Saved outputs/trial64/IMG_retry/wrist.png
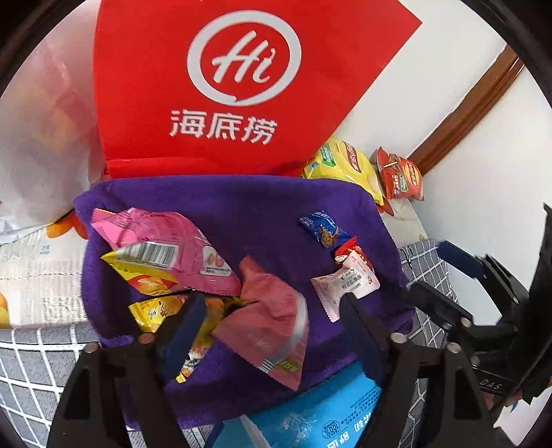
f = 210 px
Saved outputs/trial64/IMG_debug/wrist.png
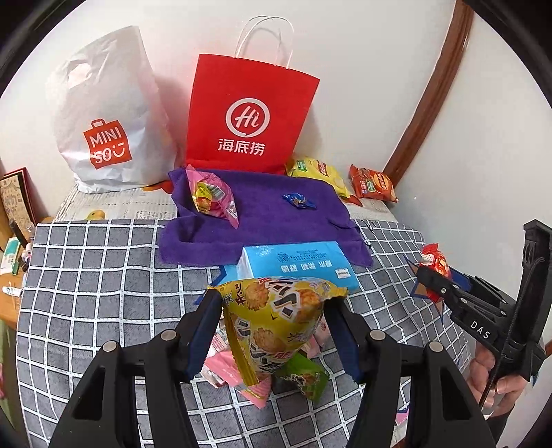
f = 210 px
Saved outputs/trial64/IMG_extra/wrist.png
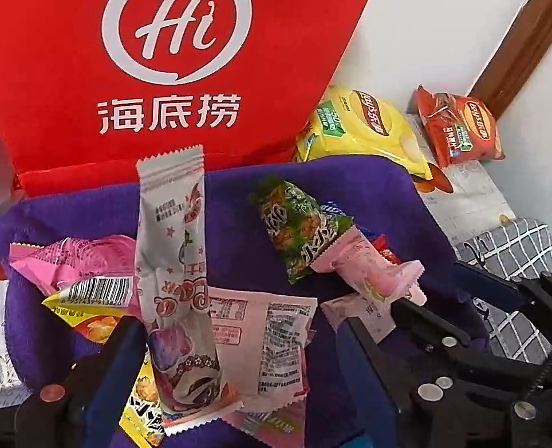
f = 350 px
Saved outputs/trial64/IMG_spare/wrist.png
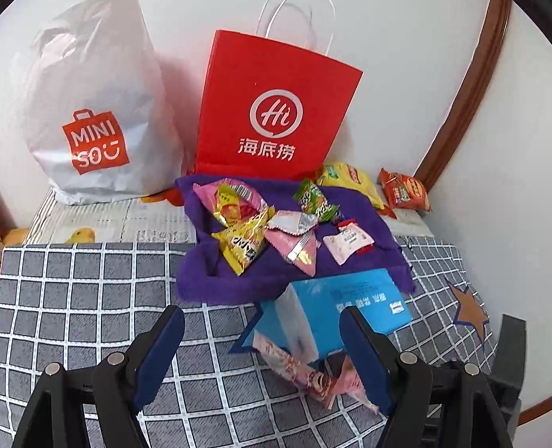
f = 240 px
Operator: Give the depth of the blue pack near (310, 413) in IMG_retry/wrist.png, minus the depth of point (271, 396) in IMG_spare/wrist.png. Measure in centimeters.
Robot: -9.0 centimetres.
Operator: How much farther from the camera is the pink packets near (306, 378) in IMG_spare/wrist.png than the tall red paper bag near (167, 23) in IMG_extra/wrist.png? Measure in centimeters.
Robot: 4.2 centimetres.
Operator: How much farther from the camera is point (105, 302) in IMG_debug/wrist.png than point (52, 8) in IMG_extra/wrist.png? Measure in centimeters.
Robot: 8.5 centimetres.
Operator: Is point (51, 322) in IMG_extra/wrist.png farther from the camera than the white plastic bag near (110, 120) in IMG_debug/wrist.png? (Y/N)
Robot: N.
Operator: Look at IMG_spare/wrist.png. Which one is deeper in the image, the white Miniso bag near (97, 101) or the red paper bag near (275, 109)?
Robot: The red paper bag.
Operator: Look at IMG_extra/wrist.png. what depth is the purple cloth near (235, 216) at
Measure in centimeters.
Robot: ~28.2 centimetres.
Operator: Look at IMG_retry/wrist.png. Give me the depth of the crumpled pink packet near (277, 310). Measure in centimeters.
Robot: ~14.2 centimetres.
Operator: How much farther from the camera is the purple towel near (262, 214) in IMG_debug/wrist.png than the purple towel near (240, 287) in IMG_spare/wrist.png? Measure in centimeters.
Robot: 15.2 centimetres.
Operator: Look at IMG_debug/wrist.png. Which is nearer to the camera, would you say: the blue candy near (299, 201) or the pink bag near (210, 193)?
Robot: The pink bag.
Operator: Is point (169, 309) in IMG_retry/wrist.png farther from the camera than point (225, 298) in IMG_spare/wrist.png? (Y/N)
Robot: N.
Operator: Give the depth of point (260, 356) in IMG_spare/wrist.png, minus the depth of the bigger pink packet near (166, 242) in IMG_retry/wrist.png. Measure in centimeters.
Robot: 11.7 centimetres.
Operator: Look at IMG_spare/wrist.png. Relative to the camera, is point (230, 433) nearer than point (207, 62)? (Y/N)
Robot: Y.
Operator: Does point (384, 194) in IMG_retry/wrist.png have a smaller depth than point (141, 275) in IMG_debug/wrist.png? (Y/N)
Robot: N.
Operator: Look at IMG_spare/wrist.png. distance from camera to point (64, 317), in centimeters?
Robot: ~17.7 centimetres.
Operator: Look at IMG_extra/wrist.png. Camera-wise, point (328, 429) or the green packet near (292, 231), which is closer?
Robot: Point (328, 429).
